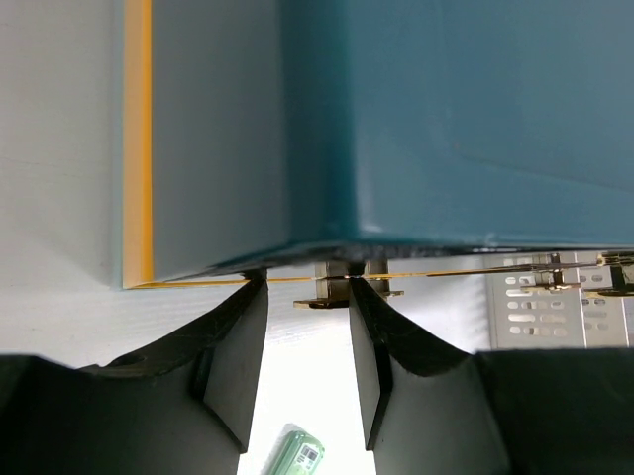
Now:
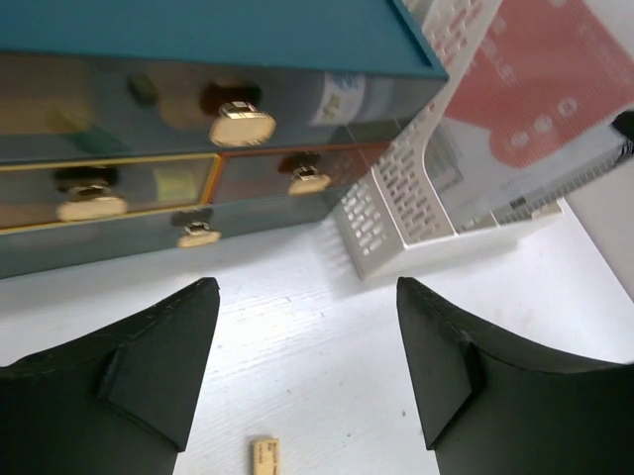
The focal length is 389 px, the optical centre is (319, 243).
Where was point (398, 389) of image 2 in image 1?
out of view
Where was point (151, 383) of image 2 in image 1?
on the gripper
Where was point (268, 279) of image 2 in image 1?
hidden
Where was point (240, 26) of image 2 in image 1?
out of view
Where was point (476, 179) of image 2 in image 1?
out of view
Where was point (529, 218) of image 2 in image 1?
out of view
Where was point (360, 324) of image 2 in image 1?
hidden
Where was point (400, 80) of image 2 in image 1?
out of view
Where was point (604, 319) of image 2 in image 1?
out of view
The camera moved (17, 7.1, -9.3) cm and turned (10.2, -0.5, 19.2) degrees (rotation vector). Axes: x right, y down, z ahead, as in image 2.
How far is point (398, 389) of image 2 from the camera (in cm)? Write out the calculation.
Match in image 1: out of view, so can't triangulate
Depth: about 42.1 cm
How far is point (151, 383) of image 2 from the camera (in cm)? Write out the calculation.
Match in image 1: it moves with the camera, so can't triangulate
Depth: about 9.2 cm
